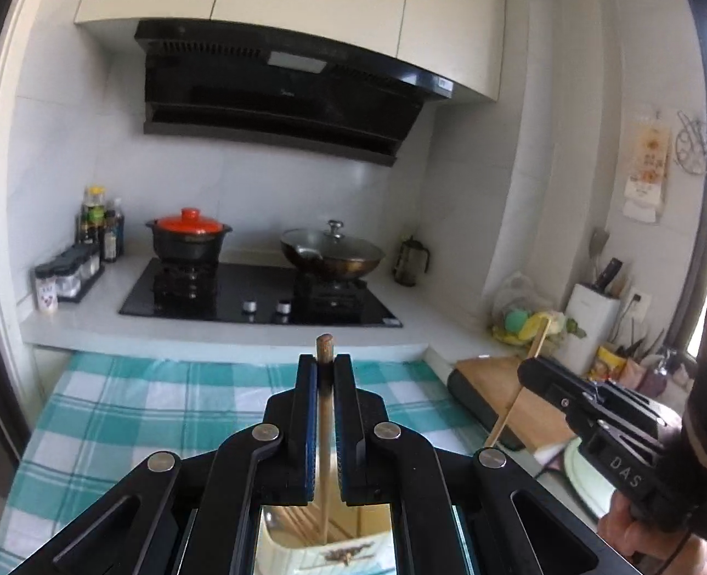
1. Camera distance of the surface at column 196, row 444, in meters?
0.468
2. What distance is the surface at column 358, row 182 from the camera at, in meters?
1.245
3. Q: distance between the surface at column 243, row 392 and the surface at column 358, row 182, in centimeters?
89.9
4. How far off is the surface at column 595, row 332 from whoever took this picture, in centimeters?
79.9
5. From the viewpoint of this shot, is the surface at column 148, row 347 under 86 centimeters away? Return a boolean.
true
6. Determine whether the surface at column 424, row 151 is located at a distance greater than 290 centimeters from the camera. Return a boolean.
false
